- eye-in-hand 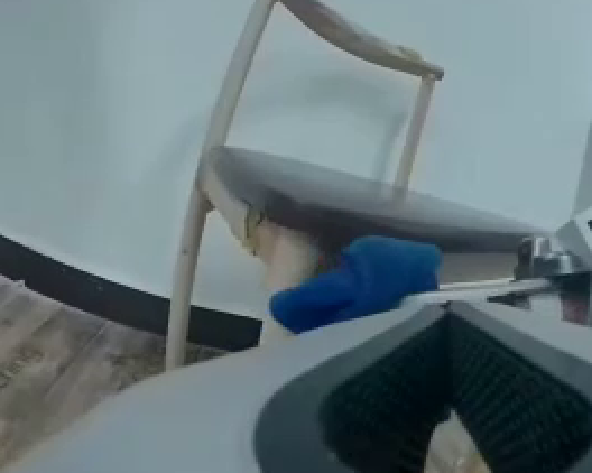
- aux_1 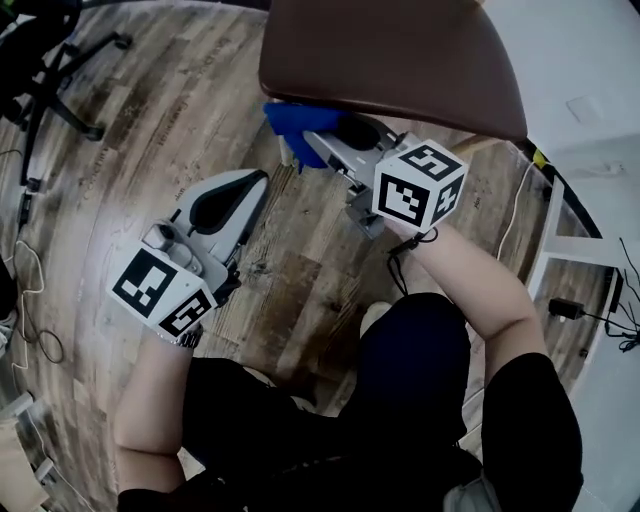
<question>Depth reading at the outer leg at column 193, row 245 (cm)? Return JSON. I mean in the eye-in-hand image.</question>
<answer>{"result_cm": 49.7}</answer>
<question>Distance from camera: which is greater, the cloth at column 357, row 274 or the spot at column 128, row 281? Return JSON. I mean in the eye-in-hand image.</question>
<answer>{"result": "spot at column 128, row 281"}</answer>
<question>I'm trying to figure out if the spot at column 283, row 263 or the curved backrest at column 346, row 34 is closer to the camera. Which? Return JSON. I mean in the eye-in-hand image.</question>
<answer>{"result": "spot at column 283, row 263"}</answer>
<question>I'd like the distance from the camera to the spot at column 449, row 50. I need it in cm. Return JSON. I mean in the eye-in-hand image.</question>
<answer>{"result_cm": 62.6}</answer>
